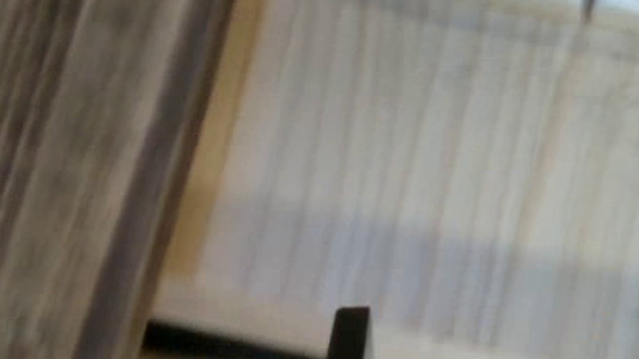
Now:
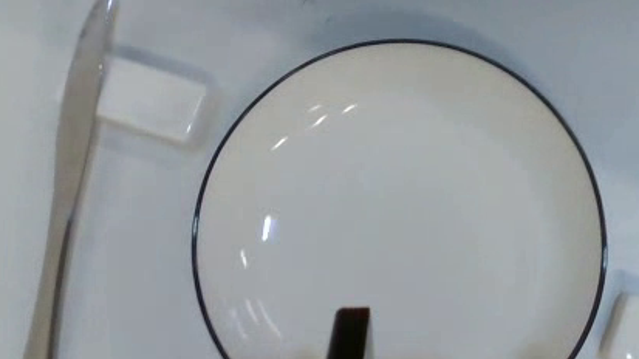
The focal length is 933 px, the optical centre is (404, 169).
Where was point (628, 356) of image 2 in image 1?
out of view
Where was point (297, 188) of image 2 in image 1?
out of view
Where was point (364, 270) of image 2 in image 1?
out of view
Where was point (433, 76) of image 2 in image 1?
out of view
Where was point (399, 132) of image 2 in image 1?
out of view
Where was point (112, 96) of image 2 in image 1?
out of view
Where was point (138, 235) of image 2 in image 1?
out of view
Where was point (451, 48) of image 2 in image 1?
out of view
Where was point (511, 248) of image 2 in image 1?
out of view
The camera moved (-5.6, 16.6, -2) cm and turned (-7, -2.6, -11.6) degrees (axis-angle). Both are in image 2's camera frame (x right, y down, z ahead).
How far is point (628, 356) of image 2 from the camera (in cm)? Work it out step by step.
Same point in image 1: out of view, so can't triangulate
Estimated depth ≈ 40.8 cm
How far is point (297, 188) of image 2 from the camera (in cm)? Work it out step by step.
Same point in image 1: out of view, so can't triangulate
Estimated depth ≈ 43.4 cm
